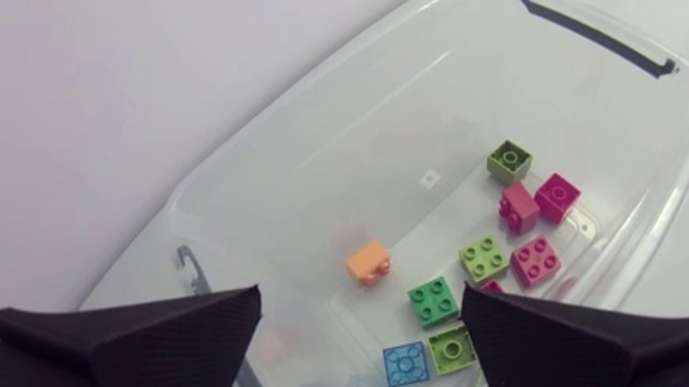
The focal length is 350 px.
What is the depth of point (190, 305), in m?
0.070
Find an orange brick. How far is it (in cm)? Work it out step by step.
Pixel: (367, 261)
Opposite edges: (352, 278), (385, 249)
Size in the image = sqrt((385 - 352)^2 + (278 - 249)^2) = 44 px
Real size: about 3.5 cm
Distance = focal length * real size / size in the image = 350 * 3.5 / 44 = 27.8 cm
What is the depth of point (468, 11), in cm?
21.3
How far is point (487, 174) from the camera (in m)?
0.326
